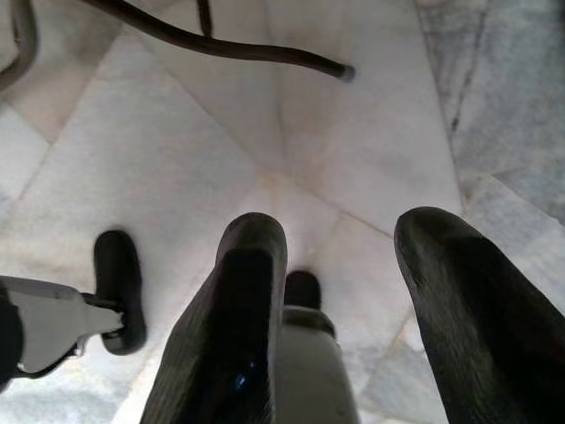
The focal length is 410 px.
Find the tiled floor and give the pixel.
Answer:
[195,161]

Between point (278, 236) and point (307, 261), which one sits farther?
point (307, 261)

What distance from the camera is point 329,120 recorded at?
0.645 metres

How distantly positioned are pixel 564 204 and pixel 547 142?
0.101 m

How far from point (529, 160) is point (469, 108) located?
0.410 ft

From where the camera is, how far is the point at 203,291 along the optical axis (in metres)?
0.075

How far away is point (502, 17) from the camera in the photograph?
648 mm

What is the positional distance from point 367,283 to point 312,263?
0.298 ft

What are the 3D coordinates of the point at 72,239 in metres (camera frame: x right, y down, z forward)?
(-0.341, 0.045, 0.660)

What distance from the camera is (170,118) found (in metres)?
0.656

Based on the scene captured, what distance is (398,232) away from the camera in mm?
103

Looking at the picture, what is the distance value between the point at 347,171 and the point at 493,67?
0.290m

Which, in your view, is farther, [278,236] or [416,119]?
[416,119]

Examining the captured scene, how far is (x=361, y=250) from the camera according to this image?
2.079 ft

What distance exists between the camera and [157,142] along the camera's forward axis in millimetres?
656

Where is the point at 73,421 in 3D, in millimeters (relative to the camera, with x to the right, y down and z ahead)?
(-337, 338, 658)

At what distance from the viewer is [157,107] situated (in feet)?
2.158
